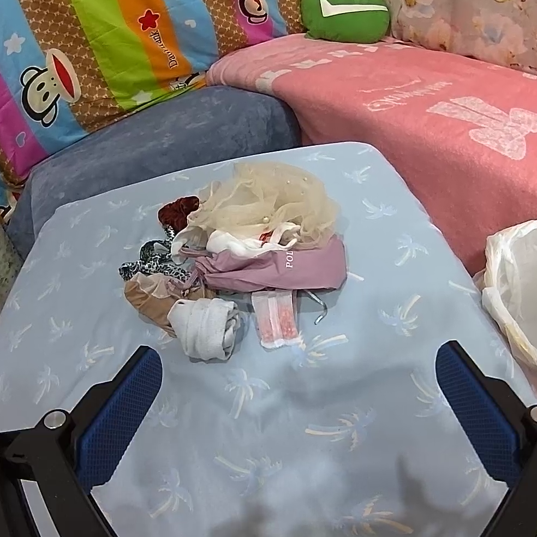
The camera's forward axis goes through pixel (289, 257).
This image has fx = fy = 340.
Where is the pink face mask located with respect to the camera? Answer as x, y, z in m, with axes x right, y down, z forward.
(-0.023, 0.068, 0.311)
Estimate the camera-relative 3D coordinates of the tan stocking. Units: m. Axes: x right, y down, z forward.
(-0.161, 0.054, 0.328)
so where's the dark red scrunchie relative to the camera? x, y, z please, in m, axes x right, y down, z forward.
(-0.171, -0.049, 0.449)
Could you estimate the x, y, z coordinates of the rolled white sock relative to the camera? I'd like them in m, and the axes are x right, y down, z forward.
(-0.083, 0.073, 0.292)
